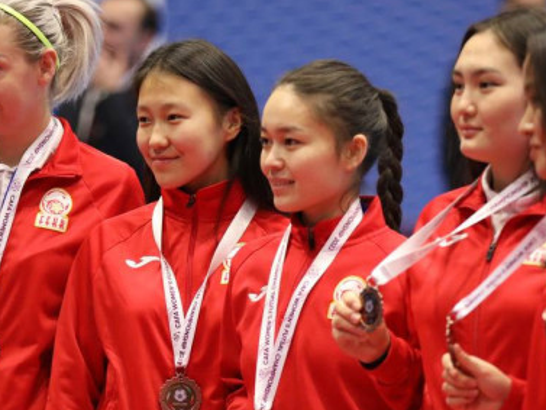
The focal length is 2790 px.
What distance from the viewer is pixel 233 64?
21.3 feet

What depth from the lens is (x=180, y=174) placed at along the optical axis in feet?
20.5

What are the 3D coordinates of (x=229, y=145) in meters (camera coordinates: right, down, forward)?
(-0.10, -0.14, 6.49)

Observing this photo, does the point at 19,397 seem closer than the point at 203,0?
Yes

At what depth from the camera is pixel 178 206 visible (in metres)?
6.39

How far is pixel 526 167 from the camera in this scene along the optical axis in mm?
5456

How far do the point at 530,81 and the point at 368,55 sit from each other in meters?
13.9

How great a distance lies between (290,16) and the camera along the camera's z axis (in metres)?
18.6

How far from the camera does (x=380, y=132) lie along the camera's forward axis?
247 inches

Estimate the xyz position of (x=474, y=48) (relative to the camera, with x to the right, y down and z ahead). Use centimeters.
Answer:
(40, -31, 553)

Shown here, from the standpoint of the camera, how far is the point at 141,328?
612cm

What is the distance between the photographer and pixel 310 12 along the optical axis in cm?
1869

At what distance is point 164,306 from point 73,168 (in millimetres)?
541

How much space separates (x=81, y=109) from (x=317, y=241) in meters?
5.42

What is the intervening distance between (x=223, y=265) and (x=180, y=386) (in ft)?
1.11

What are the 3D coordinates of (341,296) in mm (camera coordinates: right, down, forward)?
(142, 191, 5831)

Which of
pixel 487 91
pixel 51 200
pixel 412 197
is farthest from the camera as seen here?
pixel 412 197

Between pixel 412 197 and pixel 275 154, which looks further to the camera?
pixel 412 197

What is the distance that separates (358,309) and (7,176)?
57.3 inches

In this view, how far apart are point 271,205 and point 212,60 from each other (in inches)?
14.9

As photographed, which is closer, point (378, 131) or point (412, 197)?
point (378, 131)

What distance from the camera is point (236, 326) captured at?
608 cm

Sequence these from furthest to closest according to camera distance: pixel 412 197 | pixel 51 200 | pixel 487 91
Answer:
pixel 412 197 > pixel 51 200 > pixel 487 91
